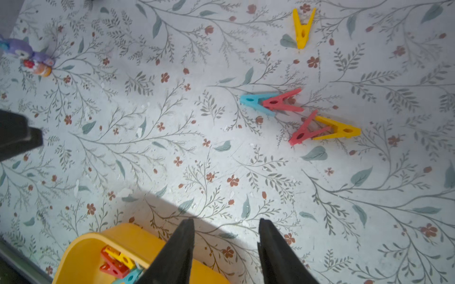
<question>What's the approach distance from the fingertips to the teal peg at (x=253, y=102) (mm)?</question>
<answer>About 168 mm.</answer>
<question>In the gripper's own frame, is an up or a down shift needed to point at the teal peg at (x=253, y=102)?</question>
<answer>Shift up.</answer>
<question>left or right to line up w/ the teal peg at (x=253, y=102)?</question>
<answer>Right, as far as I can tell.</answer>
